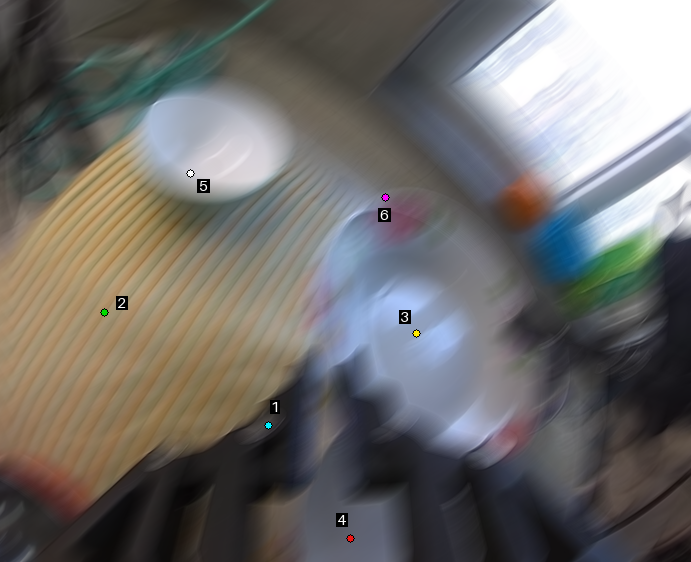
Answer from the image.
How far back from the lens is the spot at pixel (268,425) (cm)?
7.8 cm
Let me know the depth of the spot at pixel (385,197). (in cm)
40.9 cm
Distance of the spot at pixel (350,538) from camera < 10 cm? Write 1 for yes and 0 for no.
0
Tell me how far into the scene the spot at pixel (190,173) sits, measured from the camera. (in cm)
20.6 cm
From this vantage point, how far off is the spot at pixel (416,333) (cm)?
19.2 cm
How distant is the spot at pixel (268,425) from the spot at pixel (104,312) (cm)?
16.4 cm
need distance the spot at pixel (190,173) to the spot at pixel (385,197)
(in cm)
26.6 cm
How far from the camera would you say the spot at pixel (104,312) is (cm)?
16.4 cm
